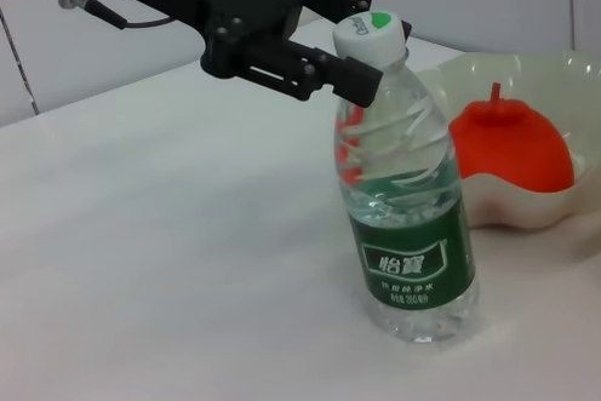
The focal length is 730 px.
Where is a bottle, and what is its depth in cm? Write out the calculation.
Location: (396, 164)
Opposite edges: (367, 12), (430, 340)
Size in the image = sqrt((430 - 367)**2 + (340 - 12)**2) = 334 px
True size ~ 18.1 cm
Distance = focal length * true size / size in the image = 730 * 18.1 / 334 = 39.6 cm
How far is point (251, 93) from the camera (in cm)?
79.1
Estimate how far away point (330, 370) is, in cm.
39.3
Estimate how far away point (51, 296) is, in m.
0.509
